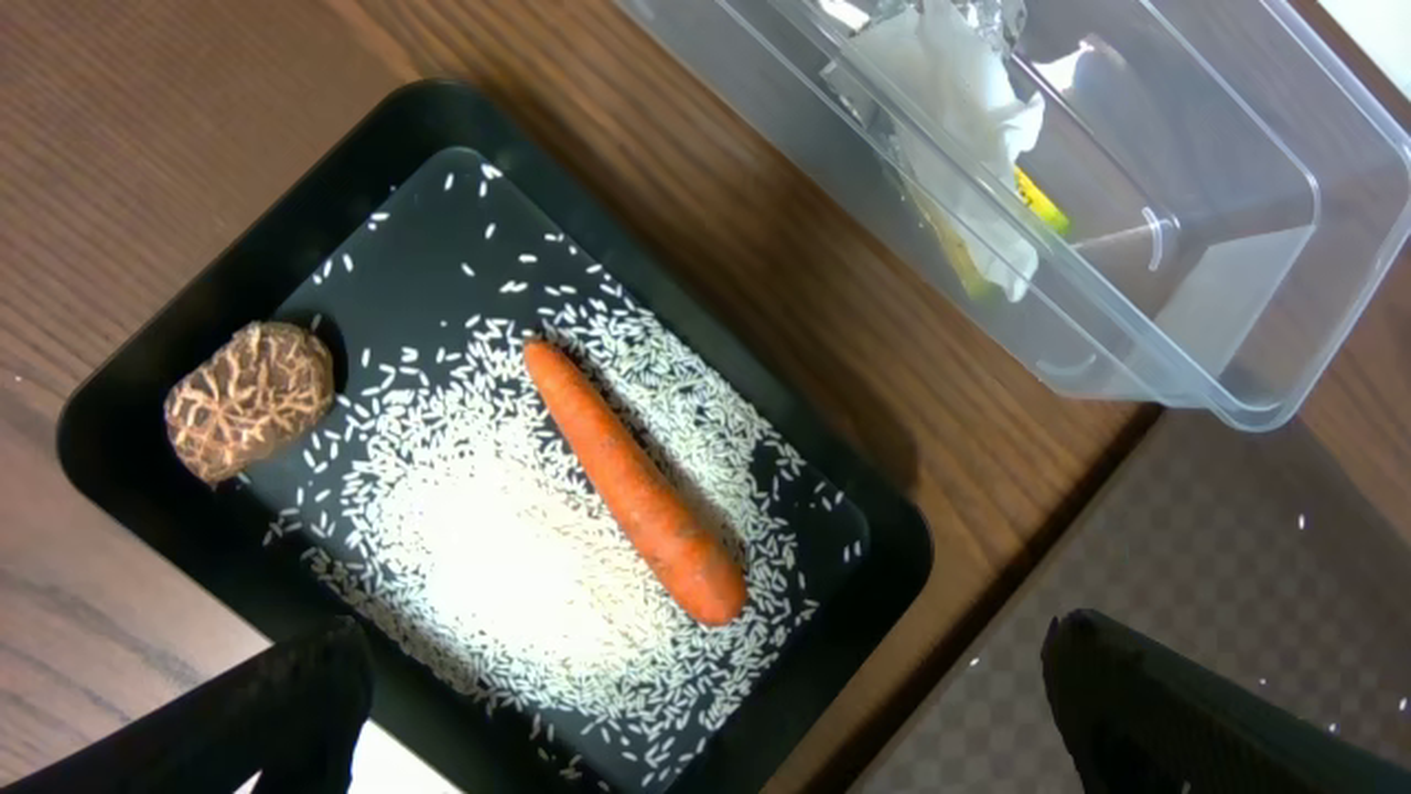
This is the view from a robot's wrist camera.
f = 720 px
How much is the distance from the carrot located at [684, 552] to the black tray located at [199, 521]? (Unit: centimetres) 18.2 cm
Would the carrot located at [684, 552] go between two walls 5 cm apart? True or false? True
What is the depth value of the carrot located at [684, 552]? (Unit: centimetres) 27.7 cm
What length does the carrot located at [684, 552] have? (Unit: centimetres) 13.6 cm
